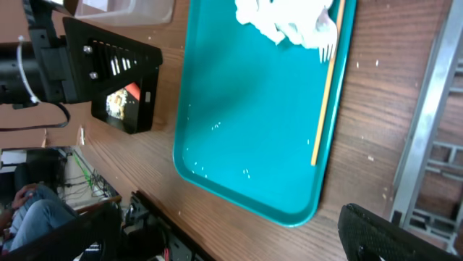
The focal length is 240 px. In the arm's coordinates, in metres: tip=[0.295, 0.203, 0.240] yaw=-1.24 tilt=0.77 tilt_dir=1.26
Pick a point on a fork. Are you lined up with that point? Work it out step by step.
Fork: at (328, 38)
Spot straight below the gripper: (351, 158)
Error right in the image ≈ -0.024 m
Error up in the image ≈ 0.150 m
Image right, in the arm's axes = (cos(yaw), sin(yaw)) = (cos(-1.24), sin(-1.24)) = (0.325, -0.946)
Image up, in the arm's axes = (-sin(yaw), cos(yaw)) = (0.946, 0.325)
Move = error right × image right + error up × image up = -0.024 × (0.325, -0.946) + 0.150 × (0.946, 0.325) = (0.134, 0.071) m
New position = tip + move = (0.295, 0.203) + (0.134, 0.071) = (0.429, 0.274) m
Length of the move = √(0.134² + 0.071²) = 0.152 m
Lined up (within 0.02 m)? 0.152 ≥ 0.02, so no
